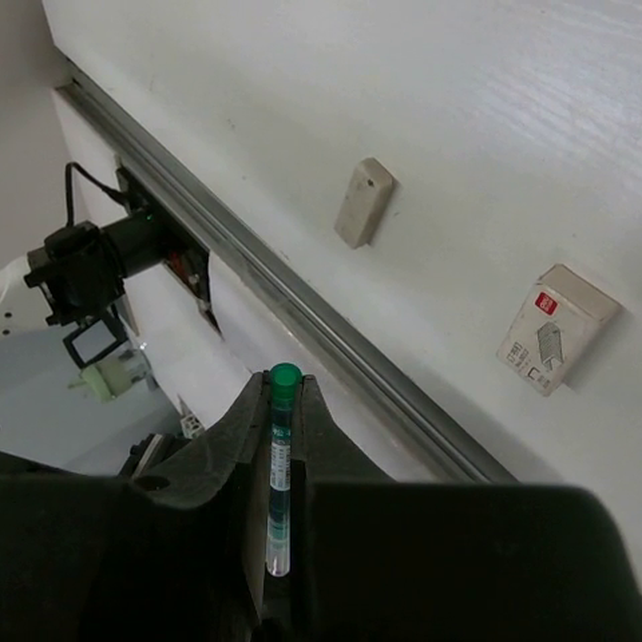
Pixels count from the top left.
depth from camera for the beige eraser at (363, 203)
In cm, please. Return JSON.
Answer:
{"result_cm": 28.8}
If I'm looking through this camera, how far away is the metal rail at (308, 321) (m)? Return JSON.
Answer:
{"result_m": 0.438}
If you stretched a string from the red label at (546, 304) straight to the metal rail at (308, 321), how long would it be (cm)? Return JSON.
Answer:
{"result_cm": 24.2}
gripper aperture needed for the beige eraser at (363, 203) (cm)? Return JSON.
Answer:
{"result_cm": 2.4}
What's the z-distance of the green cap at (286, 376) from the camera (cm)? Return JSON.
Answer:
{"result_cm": 13.4}
